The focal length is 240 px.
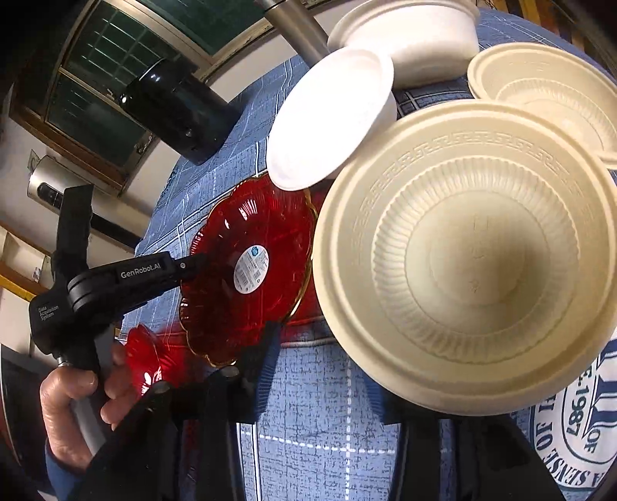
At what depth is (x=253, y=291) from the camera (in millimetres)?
188

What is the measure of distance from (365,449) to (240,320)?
13.5 centimetres

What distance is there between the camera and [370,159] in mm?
123

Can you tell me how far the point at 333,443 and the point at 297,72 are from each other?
55.6cm

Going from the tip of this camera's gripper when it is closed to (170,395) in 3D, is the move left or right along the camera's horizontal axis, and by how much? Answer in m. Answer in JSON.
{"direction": "left", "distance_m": 0.054}

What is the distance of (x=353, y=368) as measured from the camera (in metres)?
0.133

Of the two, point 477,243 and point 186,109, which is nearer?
point 477,243

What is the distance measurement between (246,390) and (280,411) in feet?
0.338

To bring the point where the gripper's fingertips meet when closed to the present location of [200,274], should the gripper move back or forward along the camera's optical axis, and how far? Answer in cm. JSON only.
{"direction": "forward", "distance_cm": 7.8}

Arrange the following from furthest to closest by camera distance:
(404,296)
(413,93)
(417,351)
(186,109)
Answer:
(186,109)
(413,93)
(404,296)
(417,351)

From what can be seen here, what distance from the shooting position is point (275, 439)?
0.460 ft

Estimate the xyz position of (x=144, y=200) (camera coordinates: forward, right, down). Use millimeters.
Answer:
(1647, -1507, -557)

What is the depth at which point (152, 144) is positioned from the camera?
119.6 cm

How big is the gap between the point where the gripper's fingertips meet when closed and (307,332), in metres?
0.032

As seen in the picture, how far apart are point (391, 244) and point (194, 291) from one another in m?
0.176

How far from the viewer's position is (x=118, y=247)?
1545 mm

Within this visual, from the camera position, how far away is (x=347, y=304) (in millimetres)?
103

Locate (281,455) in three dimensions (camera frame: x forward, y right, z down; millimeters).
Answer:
(132, -25, 142)

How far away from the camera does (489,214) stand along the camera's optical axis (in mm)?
108

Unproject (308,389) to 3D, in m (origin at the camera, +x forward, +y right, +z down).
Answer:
(0.146, -0.004, 0.085)

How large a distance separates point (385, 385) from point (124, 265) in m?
0.175

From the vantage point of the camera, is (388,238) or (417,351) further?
(388,238)

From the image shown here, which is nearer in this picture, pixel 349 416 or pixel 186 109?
pixel 349 416

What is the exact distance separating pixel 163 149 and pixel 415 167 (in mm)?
1697

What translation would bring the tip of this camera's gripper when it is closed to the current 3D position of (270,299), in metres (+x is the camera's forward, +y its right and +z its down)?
(0.049, -0.035, -0.009)

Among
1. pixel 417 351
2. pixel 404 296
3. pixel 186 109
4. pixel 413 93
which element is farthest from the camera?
pixel 186 109

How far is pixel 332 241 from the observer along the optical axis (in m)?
0.116
